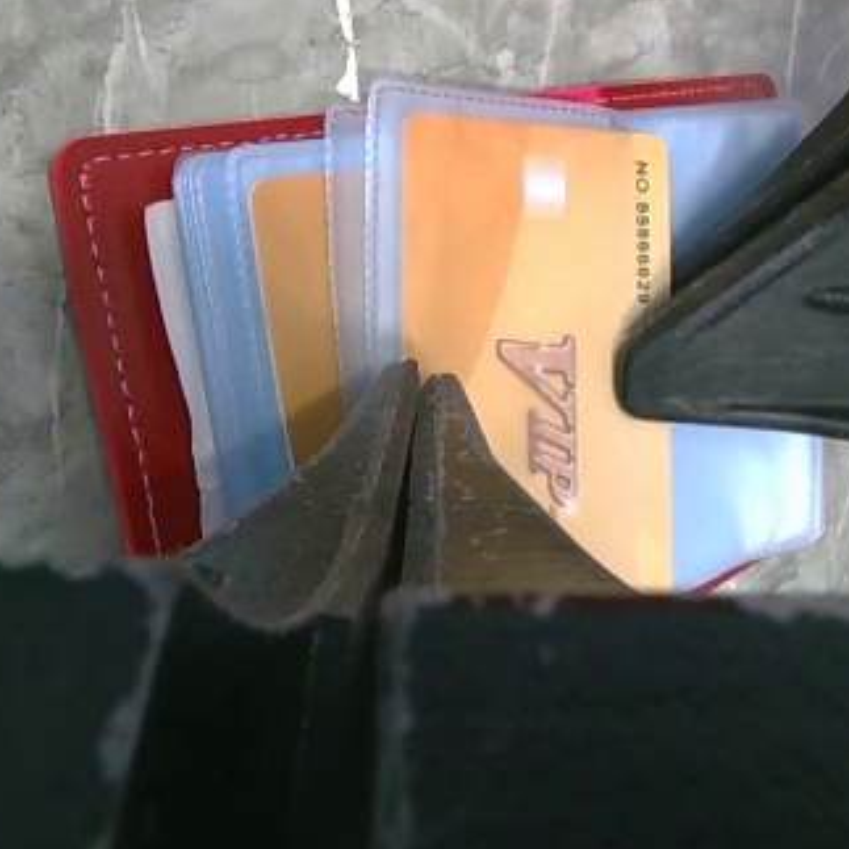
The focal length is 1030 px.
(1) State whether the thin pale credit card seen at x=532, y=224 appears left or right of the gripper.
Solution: Right.
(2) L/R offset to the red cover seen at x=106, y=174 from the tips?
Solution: Left 39 mm.
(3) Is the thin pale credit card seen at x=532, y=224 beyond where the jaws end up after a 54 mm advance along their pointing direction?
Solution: No.
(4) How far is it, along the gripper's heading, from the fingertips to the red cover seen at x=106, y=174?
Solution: 10 mm.
